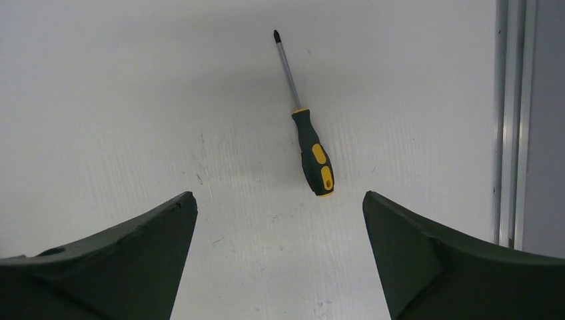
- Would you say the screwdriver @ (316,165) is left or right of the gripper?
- Right.
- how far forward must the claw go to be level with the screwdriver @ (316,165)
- 3.3 in.
